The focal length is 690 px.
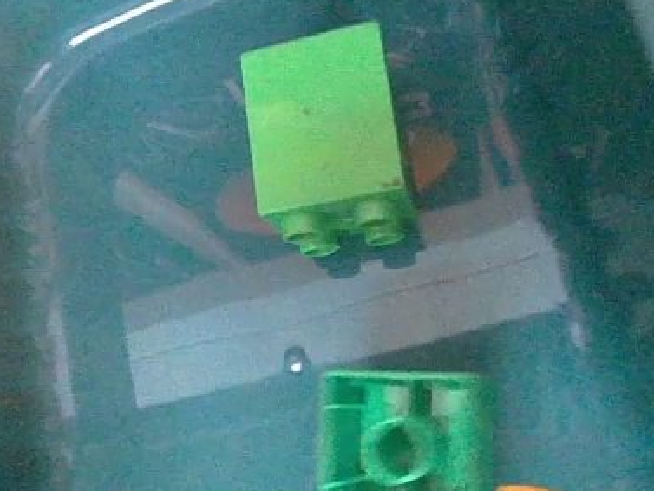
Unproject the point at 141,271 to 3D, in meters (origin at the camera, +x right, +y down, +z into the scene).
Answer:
(-0.051, 0.007, 0.184)

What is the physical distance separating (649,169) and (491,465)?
0.075 m

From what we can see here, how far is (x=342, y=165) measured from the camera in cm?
14.4

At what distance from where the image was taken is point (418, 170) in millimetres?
172

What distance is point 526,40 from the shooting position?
159mm

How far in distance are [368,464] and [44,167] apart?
5.15 inches

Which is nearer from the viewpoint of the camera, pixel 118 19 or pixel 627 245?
pixel 627 245

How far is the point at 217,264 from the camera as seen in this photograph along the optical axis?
0.592 ft

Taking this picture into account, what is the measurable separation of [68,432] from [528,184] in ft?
0.436

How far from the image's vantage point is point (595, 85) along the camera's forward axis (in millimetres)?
128

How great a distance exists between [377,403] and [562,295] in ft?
0.169

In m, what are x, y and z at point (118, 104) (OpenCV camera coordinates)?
(-0.059, -0.040, 0.194)

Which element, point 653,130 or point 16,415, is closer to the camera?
point 653,130

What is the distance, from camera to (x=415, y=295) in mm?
169

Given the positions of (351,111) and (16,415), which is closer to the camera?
(351,111)

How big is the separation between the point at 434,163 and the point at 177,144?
0.070m

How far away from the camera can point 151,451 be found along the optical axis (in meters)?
0.172

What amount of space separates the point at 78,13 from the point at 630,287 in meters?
0.156

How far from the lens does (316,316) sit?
0.568 feet

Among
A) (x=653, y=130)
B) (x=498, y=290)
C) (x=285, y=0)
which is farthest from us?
(x=285, y=0)

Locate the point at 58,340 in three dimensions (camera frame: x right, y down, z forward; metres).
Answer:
(-0.075, 0.027, 0.186)

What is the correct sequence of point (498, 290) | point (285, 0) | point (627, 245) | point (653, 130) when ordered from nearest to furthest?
point (653, 130), point (627, 245), point (498, 290), point (285, 0)

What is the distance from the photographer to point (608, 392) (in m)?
0.150
